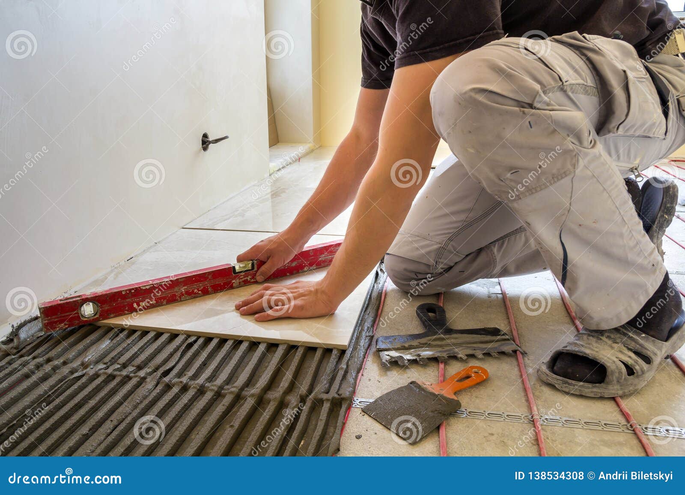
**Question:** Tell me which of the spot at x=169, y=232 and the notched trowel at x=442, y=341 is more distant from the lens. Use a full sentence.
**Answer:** Of the spot at x=169, y=232 and the notched trowel at x=442, y=341, the more distant from the viewpoint is the spot at x=169, y=232.

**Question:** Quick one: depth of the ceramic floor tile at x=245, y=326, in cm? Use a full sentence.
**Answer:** In this image, the depth of the ceramic floor tile at x=245, y=326 is roughly 160.7 cm.

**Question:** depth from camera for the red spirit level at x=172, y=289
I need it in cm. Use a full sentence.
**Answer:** Relative to the camera, the red spirit level at x=172, y=289 sits at a depth of 171.1 cm.

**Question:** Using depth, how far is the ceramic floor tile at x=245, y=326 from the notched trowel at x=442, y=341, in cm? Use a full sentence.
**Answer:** Going straight from the ceramic floor tile at x=245, y=326 to the notched trowel at x=442, y=341 covers 39.7 cm.

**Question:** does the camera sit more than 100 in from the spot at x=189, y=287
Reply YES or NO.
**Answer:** NO

